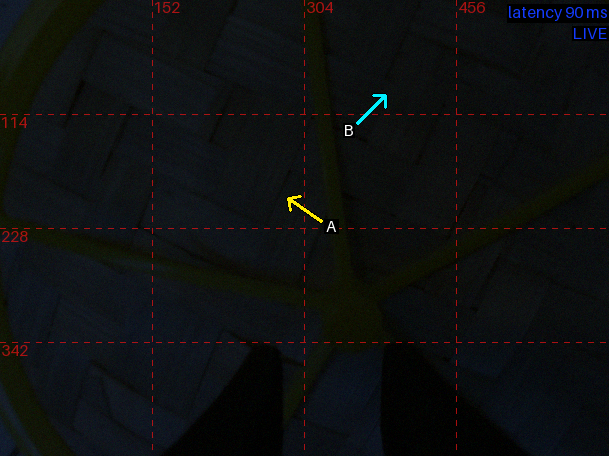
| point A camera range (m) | 0.158 |
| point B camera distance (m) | 0.152 |
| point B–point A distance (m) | 0.037 |
